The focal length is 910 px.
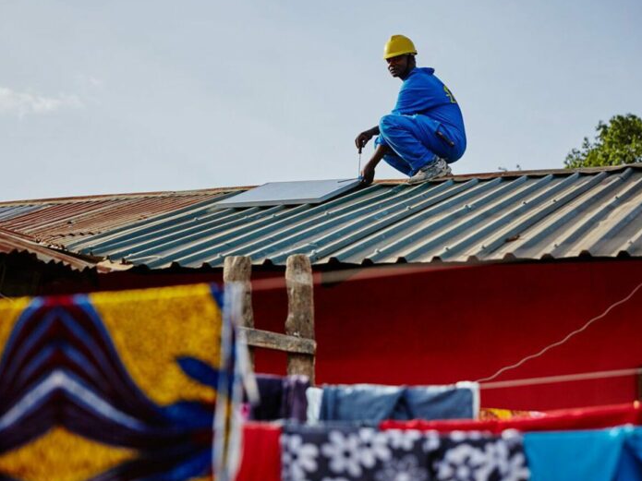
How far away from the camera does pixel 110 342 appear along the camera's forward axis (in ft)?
10.4

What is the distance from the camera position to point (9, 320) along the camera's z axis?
326 centimetres

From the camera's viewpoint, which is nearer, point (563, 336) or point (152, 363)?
point (152, 363)

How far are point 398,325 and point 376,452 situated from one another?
332 centimetres

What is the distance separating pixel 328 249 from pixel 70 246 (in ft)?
7.52

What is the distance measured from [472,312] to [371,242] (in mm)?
865

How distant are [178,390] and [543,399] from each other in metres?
3.48

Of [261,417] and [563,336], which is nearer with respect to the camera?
[261,417]

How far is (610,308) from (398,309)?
4.62ft

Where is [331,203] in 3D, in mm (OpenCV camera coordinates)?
(91, -330, 8135)

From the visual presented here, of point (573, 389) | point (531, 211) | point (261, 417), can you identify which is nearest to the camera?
point (261, 417)

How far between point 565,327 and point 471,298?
65cm

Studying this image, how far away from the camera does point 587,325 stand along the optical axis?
19.4 ft

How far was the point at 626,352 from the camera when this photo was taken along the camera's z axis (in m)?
5.79

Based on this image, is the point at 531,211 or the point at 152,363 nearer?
the point at 152,363

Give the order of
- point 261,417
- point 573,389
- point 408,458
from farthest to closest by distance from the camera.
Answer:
point 573,389
point 261,417
point 408,458

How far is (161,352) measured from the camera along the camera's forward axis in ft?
10.2

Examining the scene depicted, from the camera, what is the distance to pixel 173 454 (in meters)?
3.07

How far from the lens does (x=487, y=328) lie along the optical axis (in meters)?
6.14

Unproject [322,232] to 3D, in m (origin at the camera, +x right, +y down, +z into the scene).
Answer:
(0.01, -0.06, 6.97)

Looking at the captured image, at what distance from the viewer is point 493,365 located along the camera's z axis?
605 cm

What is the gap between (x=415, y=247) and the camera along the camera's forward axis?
6.10 metres

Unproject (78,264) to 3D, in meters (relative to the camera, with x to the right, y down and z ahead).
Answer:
(-1.60, 0.16, 6.01)
